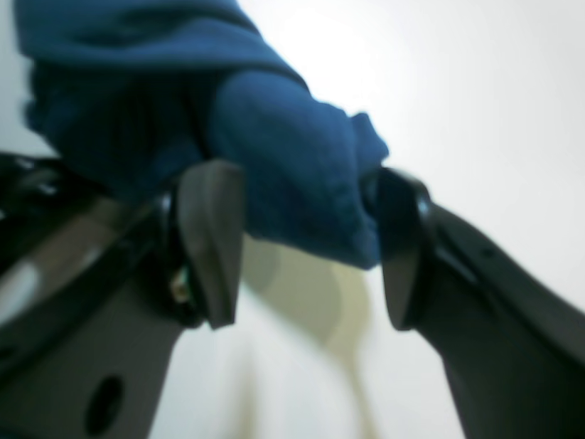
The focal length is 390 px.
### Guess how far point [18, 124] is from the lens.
7.9 in

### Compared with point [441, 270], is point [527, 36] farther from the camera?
yep

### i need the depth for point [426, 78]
8.2 in

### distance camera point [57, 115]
5.0 in

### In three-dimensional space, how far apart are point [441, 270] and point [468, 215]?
5.1 in

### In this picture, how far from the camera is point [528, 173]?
7.8 in

